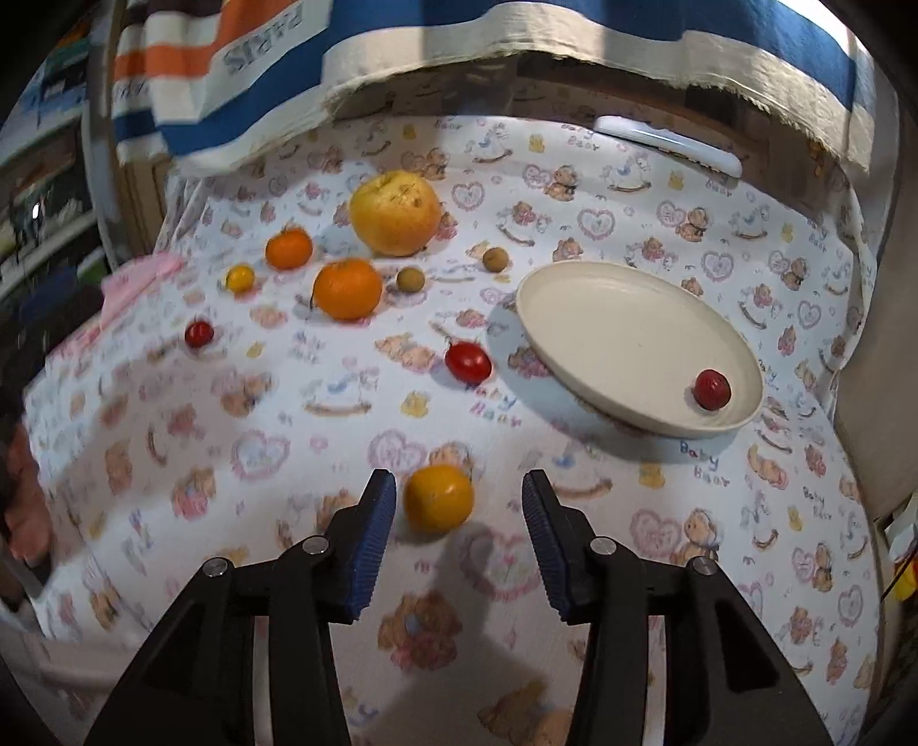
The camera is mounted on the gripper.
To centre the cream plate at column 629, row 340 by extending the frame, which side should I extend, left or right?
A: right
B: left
A
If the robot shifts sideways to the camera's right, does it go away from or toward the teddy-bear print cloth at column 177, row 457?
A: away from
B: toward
A
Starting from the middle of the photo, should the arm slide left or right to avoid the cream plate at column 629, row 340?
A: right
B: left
B
